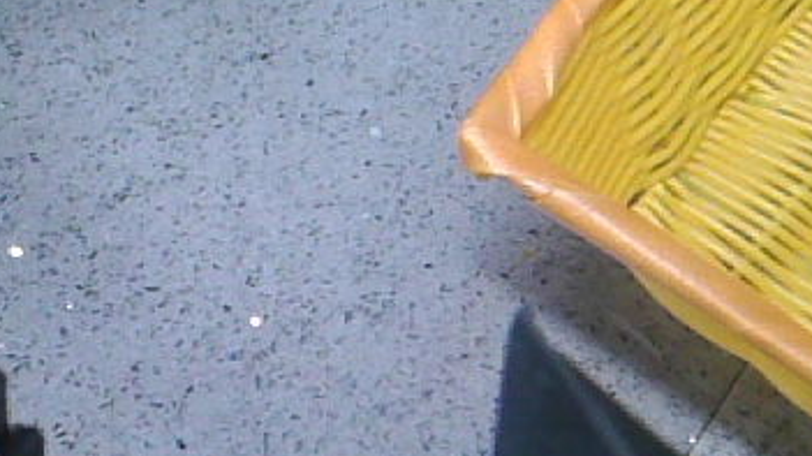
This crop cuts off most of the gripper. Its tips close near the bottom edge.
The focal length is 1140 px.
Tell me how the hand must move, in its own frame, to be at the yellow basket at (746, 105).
right 5.6 inches / down 1.5 inches / forward 8.5 inches
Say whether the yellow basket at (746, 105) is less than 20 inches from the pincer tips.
yes
